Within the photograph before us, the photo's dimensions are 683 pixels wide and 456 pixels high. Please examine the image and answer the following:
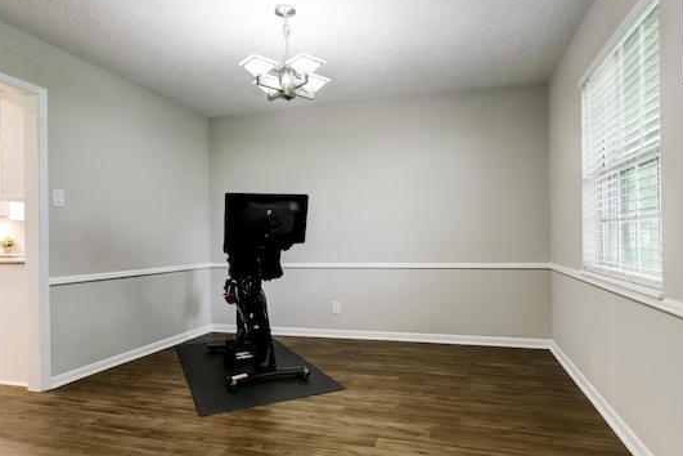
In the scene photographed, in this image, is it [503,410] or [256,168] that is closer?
[503,410]

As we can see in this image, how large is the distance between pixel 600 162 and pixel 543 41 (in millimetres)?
1064

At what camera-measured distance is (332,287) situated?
4.20 m

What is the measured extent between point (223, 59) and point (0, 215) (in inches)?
155

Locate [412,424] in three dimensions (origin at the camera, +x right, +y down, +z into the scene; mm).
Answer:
(382, 1064, 2155)

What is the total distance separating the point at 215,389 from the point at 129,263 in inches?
58.3

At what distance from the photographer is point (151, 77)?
3449mm

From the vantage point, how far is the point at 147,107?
3728 millimetres

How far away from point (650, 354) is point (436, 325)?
2294mm

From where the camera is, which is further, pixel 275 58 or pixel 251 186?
pixel 251 186

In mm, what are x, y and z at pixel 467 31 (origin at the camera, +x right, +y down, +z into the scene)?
(851, -1325, 2760)

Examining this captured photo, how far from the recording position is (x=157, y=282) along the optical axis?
12.4 ft

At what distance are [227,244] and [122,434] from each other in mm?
1242

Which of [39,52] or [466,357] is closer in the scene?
[39,52]

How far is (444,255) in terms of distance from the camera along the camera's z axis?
3917 mm

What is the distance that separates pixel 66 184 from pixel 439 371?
308cm

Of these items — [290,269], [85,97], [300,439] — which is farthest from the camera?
[290,269]

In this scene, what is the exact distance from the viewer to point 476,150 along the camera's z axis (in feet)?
12.7

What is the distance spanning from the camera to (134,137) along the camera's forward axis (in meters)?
3.56

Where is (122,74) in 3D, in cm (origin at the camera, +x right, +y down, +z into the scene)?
(-182, -128, 336)

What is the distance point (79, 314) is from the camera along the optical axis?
2.97 m

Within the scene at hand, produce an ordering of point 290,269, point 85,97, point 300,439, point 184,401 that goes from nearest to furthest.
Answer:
1. point 300,439
2. point 184,401
3. point 85,97
4. point 290,269

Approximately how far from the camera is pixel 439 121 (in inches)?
156
